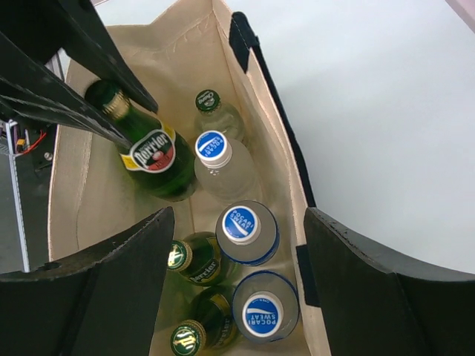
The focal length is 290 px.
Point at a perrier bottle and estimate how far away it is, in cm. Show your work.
Pixel: (159, 159)
Endpoints: (121, 159), (160, 121)
Size in pixels = √((160 − 121)² + (159 − 121)²) = 54 px
Actual size ≈ 4.6 cm
Depth = focal length × actual size ÷ size in pixels = 290 × 4.6 ÷ 54 = 24.7 cm
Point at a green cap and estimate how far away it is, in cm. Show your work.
Pixel: (206, 101)
Endpoints: (195, 100), (220, 100)
Size in pixels = 220 − 195 = 25 px
Actual size ≈ 2.7 cm
Depth = focal length × actual size ÷ size in pixels = 290 × 2.7 ÷ 25 = 31.3 cm
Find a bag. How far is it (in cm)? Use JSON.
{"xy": [200, 46], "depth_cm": 29.4}
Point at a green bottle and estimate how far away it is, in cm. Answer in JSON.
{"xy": [218, 333], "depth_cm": 28.2}
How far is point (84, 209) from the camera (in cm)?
22.9
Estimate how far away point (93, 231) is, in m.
0.231
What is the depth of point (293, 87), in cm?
49.6
